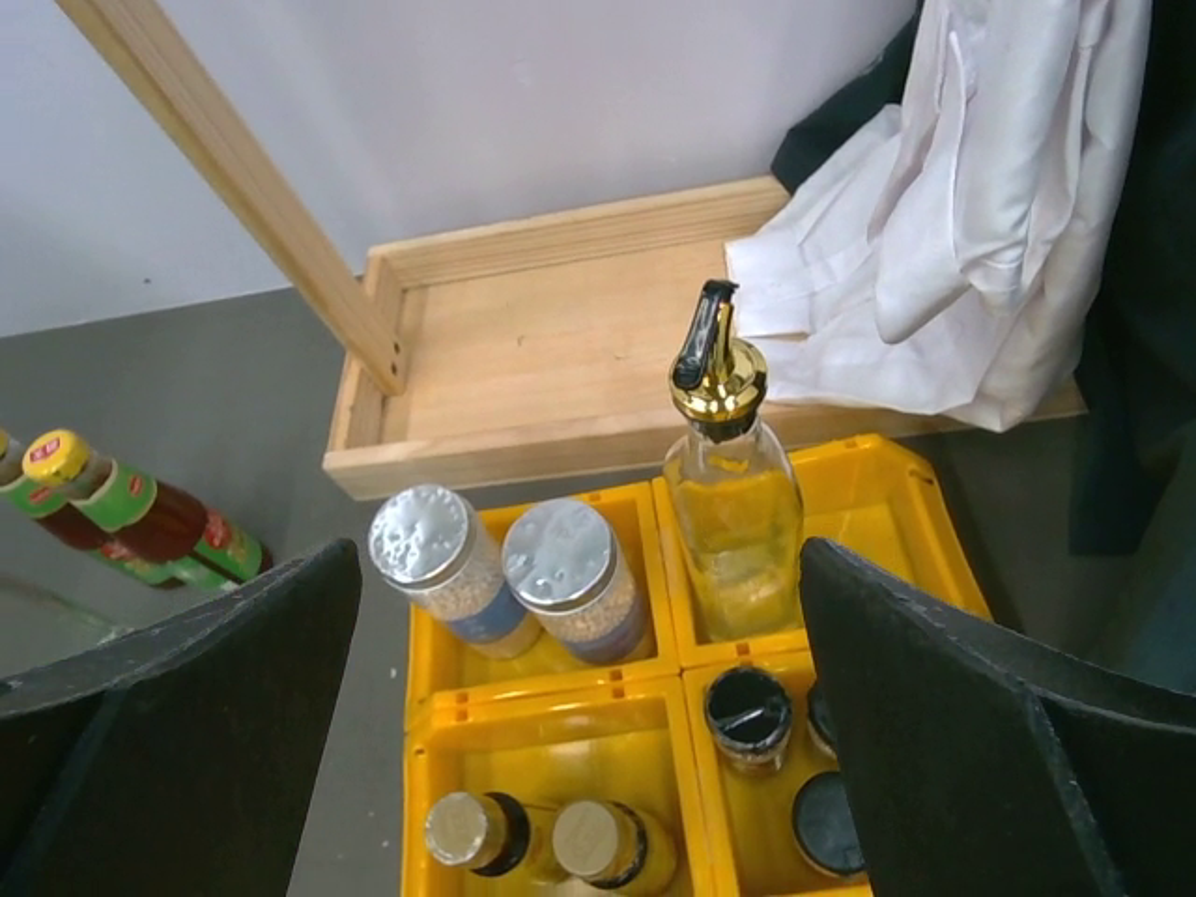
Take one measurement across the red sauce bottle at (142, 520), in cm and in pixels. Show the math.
Actual size ≈ 4.7 cm
Edges: (127, 547), (163, 483)
Size in pixels = √((163 - 127)² + (547 - 483)²) = 73 px
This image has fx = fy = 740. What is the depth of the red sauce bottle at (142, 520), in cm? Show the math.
Depth = focal length · actual size / size in pixels = 740 · 4.7 / 73 = 47.6 cm
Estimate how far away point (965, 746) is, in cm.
8.5
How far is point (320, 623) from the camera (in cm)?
12.6
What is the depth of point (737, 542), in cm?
32.1
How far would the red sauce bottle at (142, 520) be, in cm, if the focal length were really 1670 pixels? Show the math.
Depth = focal length · actual size / size in pixels = 1670 · 4.7 / 73 = 107.5 cm
